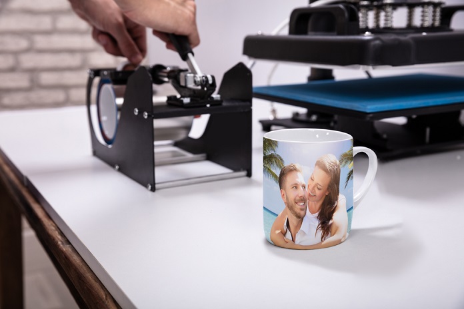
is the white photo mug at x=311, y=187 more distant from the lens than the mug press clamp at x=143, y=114 no
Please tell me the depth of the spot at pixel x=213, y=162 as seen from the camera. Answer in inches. about 42.9 inches
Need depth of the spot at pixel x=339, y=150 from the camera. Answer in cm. about 73.6 centimeters
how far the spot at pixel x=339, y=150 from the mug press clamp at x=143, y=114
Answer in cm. about 28.5 centimeters
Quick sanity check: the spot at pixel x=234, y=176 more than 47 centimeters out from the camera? yes
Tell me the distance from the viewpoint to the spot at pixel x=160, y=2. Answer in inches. about 38.3 inches
